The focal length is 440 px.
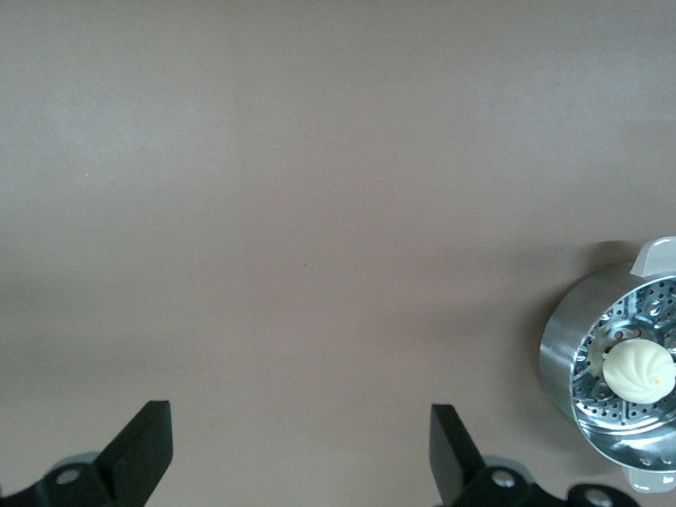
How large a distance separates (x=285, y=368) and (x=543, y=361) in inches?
12.79

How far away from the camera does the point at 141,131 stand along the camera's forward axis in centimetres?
50.6

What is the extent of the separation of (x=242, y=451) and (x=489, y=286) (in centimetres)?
38.8

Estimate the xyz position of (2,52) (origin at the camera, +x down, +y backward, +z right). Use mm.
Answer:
(-225, -487, -377)

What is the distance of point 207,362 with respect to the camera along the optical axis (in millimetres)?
559

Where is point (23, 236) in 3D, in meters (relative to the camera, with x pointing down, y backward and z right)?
(-0.021, -0.525, -0.381)

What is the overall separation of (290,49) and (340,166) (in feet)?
0.466

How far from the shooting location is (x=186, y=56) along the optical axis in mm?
492

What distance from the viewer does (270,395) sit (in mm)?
569

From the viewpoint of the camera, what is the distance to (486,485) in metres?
0.102

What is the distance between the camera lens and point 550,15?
49.3cm

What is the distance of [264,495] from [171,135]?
0.484m

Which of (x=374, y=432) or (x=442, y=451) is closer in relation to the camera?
(x=442, y=451)

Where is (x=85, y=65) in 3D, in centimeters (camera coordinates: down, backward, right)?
(-21.3, -49.2, -28.6)

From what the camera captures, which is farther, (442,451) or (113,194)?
(113,194)

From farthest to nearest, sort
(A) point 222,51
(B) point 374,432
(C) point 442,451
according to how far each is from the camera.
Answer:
(B) point 374,432
(A) point 222,51
(C) point 442,451

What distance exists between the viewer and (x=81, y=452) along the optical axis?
0.579m

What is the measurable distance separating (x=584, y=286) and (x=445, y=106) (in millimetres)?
272

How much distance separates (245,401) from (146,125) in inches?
14.20

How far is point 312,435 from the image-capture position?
58.1 cm

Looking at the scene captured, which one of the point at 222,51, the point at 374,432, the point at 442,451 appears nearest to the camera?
the point at 442,451

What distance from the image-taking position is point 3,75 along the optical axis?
1.614 feet
